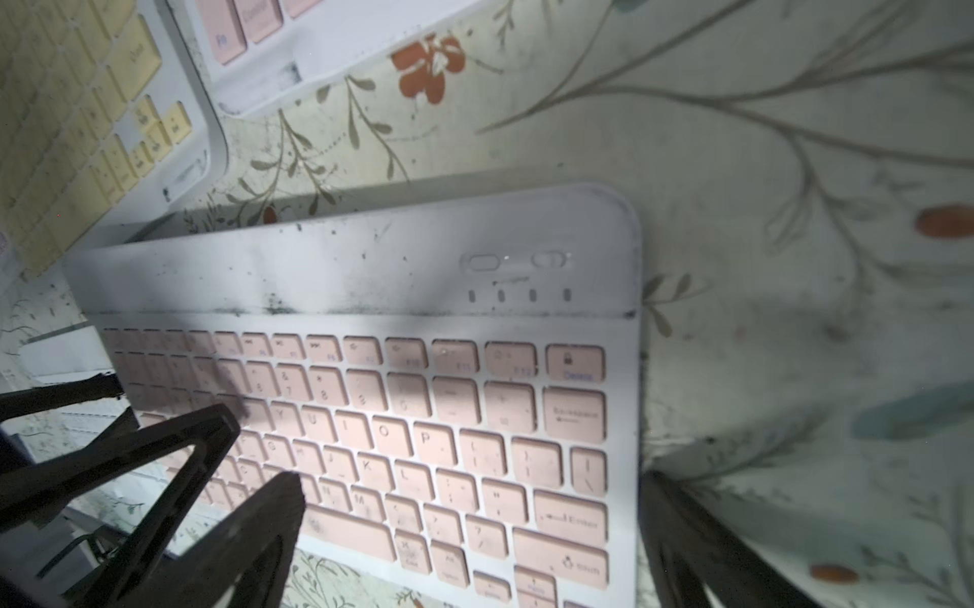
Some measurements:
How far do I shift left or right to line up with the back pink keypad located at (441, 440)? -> left 1.0 centimeters
